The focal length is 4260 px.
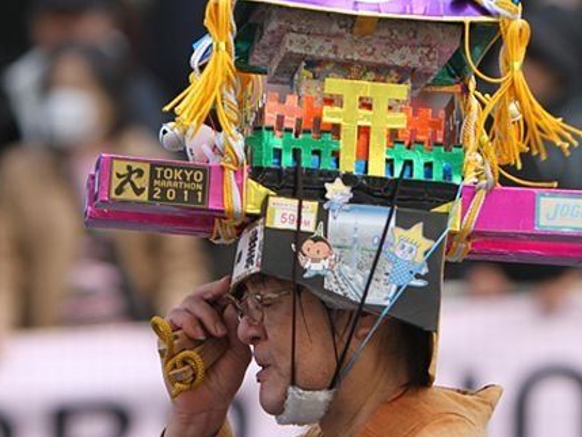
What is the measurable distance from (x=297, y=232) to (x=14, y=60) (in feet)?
34.0

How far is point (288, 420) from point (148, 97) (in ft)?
25.9

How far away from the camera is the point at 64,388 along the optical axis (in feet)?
47.1

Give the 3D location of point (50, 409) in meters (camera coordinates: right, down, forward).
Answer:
(-0.81, 0.64, 14.33)

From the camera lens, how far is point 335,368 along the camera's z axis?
7248 mm

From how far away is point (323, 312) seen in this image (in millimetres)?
7233

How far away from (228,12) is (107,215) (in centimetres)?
39

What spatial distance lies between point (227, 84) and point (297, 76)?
12 centimetres

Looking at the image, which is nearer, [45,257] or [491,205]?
[491,205]

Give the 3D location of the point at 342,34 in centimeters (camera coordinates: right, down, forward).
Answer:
(9, -31, 722)

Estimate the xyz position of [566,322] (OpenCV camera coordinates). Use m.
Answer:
(0.94, 0.35, 14.45)

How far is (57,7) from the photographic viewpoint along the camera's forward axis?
15254mm

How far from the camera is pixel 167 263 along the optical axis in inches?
553

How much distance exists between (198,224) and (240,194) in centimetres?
20

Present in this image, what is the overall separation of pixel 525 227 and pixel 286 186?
1.38 feet

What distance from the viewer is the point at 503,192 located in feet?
23.7

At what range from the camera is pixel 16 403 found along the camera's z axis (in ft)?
46.9

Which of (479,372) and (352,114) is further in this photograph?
(479,372)

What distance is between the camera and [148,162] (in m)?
6.96

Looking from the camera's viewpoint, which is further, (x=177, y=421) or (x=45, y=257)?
(x=45, y=257)

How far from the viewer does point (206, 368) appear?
772cm
